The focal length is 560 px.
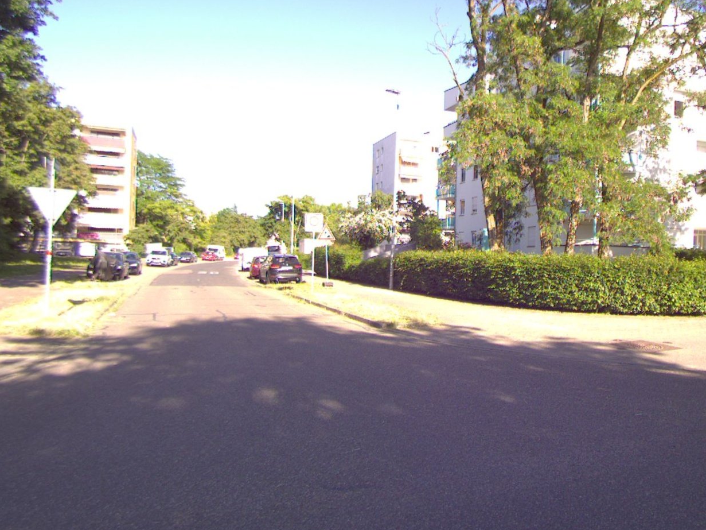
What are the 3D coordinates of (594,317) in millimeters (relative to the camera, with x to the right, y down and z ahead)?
(6094, 1285, 13625)

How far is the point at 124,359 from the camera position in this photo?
28.2ft

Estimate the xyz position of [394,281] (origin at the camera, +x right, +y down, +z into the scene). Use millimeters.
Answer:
(1935, 689, 25288)

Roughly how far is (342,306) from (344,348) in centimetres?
698

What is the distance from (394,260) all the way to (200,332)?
47.5 feet

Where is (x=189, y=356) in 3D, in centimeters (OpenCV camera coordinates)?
(-234, 128, 865)

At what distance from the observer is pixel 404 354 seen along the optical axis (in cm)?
893

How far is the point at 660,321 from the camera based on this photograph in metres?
12.8

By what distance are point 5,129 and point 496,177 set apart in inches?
1305

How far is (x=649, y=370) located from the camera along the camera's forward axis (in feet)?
25.8

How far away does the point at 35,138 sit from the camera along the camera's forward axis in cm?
4069

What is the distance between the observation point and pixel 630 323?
41.7ft

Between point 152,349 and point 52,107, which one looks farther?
point 52,107

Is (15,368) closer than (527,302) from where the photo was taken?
Yes

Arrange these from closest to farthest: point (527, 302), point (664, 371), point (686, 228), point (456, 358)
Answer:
point (664, 371) → point (456, 358) → point (527, 302) → point (686, 228)

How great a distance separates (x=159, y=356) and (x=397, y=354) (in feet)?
11.7

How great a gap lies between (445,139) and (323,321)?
31.1 ft

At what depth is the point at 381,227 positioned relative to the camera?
52186mm

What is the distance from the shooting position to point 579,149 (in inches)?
828

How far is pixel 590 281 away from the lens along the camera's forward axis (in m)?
14.9

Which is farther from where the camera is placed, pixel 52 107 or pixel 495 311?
pixel 52 107

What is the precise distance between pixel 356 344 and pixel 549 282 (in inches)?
329

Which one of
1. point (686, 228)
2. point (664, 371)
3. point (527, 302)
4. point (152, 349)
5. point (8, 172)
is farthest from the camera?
point (8, 172)
